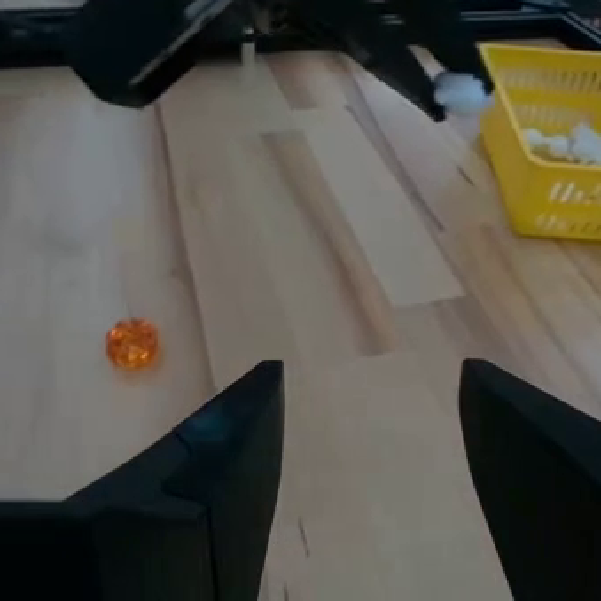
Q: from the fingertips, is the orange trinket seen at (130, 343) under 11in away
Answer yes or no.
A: yes
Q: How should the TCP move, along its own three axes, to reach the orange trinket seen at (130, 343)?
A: left 3.6in, then down 2.2in, then forward 5.2in
